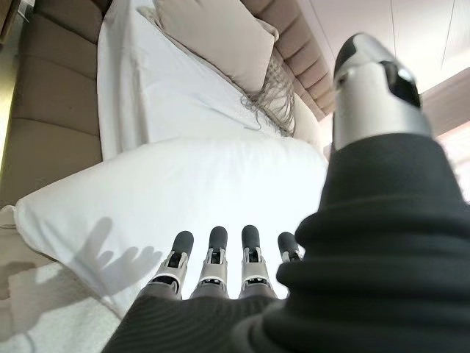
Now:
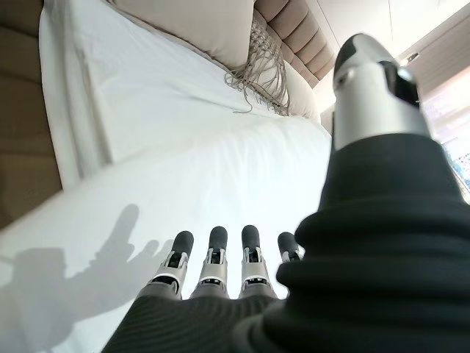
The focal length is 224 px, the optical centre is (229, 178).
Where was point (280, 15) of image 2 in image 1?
[296, 55]
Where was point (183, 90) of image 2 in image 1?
[206, 102]
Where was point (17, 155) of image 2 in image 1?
[72, 130]
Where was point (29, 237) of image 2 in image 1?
[94, 176]
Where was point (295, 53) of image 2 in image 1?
[306, 88]
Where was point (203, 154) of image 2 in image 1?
[217, 149]
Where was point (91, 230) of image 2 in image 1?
[136, 180]
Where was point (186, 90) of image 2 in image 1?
[208, 102]
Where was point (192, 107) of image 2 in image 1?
[211, 116]
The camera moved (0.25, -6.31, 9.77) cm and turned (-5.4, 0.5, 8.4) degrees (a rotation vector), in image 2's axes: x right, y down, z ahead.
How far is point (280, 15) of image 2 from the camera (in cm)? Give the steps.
Match in image 1: (296, 55)
Lens distortion: small
With the camera's turn undone = (296, 55) rotated by (5.4, -0.5, -8.4) degrees = (277, 17)
Shift in x = 277 - 280 = -3 px, too small to triangulate
Estimated depth ≈ 114.5 cm
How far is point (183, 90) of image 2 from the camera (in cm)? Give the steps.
Match in image 1: (206, 102)
Lens distortion: small
With the camera's turn undone = (206, 102) rotated by (5.4, -0.5, -8.4) degrees = (190, 82)
Shift in y = 82 - 90 = -8 px, too small to triangulate
Estimated depth ≈ 58.6 cm
